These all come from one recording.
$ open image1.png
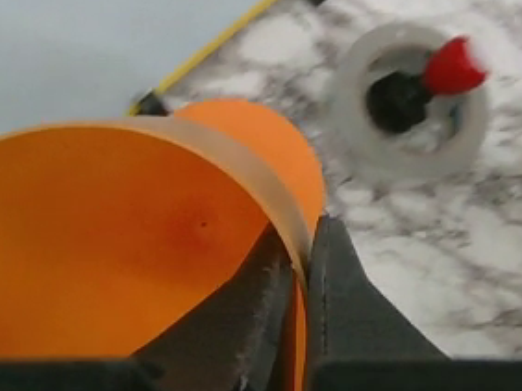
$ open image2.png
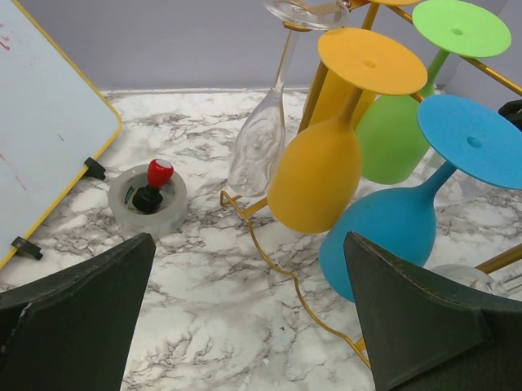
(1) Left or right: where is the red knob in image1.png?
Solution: right
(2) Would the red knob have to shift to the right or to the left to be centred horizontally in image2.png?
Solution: right
